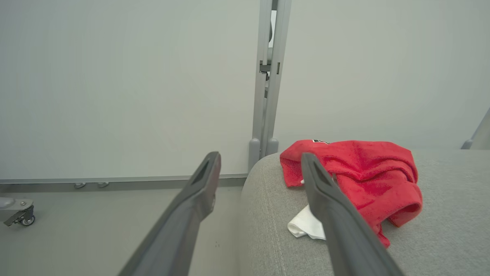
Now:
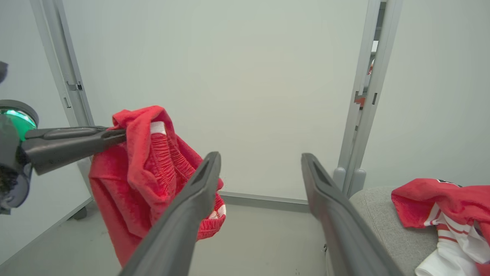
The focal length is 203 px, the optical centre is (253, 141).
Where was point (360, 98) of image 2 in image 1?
[265, 68]
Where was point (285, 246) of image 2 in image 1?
[206, 222]
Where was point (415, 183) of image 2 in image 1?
[295, 145]
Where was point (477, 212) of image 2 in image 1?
[335, 166]
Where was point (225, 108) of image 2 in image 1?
[121, 82]
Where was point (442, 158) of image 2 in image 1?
[339, 122]
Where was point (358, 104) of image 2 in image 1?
[263, 74]
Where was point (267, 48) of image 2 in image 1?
[160, 11]
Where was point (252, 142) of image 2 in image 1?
[160, 120]
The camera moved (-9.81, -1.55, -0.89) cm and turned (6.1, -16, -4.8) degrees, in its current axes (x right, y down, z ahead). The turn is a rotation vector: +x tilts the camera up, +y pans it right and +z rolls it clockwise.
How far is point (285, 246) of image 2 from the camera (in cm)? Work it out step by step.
In image 1: (206, 222)
Lens distortion: small
With the camera's turn undone = (206, 222) rotated by (-6.1, 16, 4.8) degrees = (255, 243)
Shift in x = 255 − 285 = -30 px
Pixels from centre = 255 − 253 = 2 px
Depth = (focal length × move right − pixels from centre × move ahead) ÷ shift = (203 × (-9.81) − 2 × (-0.89)) ÷ (-30) = (-1991.43 − (-1.78)) ÷ (-30) = -1989.65 ÷ (-30) = 66.3 cm
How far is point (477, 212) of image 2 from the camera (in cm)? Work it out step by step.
In image 1: (335, 166)
Lens distortion: too large to triangulate
Depth by eye ≈ 22.7 cm
